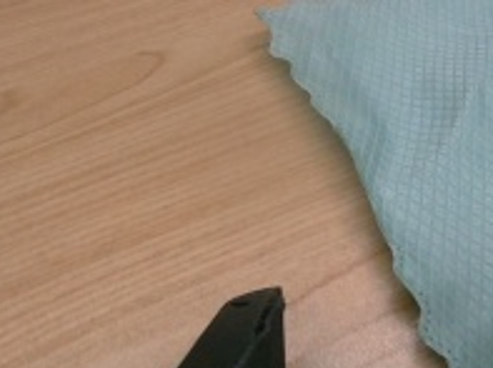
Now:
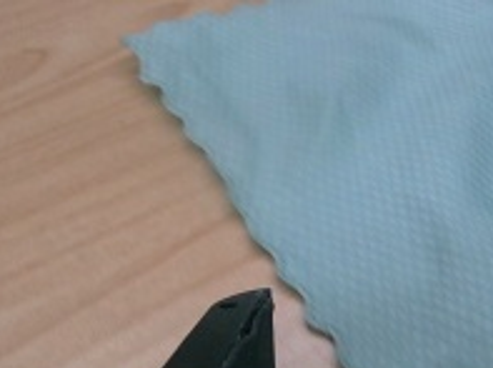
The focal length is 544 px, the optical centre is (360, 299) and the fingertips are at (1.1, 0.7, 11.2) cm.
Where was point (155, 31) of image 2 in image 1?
[291, 7]
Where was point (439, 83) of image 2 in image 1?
out of view
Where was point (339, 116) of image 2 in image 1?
[479, 108]
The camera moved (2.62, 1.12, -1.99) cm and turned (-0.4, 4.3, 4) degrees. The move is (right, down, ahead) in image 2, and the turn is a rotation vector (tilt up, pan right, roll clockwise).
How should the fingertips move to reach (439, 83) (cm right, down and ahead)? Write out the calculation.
Match in image 1: out of view, so can't triangulate
Estimated depth ≈ 17.3 cm
Right of the camera = (x - centre x) × depth / focal length = (439 - 360) × 17.3 / 544 = 2.5 cm
Down from the camera = (y - centre y) × depth / focal length = (83 - 299) × 17.3 / 544 = -6.9 cm
From the fingertips = (right, down, depth) - fingertips = (2.5, -6.9, 17.3) - (1.1, 0.7, 11.2) = (1.4, -7.6, 6.1) cm
Is that point where the fingertips would close? no
